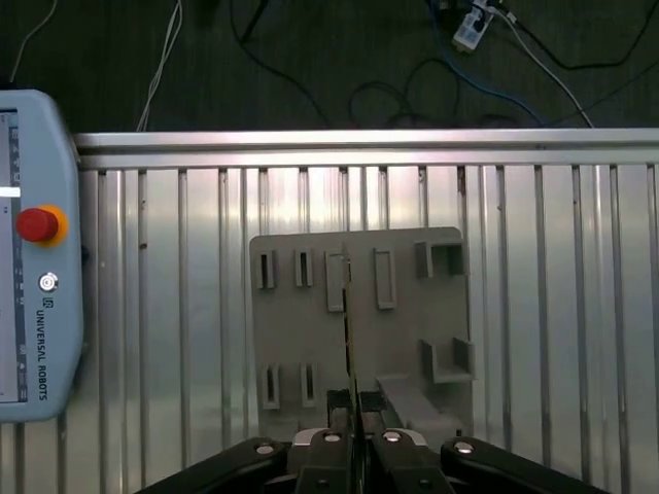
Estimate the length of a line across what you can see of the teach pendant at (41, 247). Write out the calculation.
Real span ≈ 29.2 cm
Edge pixels: (41, 93), (41, 420)
Span in pixels = 420 - 93 = 327 px
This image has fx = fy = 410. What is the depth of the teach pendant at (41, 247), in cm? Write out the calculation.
Depth = focal length × real span / span in pixels = 410 × 29.2 / 327 = 36.6 cm
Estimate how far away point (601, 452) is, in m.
0.40
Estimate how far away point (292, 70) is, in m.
1.27
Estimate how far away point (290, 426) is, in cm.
37.6
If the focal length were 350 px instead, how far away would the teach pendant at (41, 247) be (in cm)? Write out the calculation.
Depth = focal length × real span / span in pixels = 350 × 29.2 / 327 = 31.3 cm
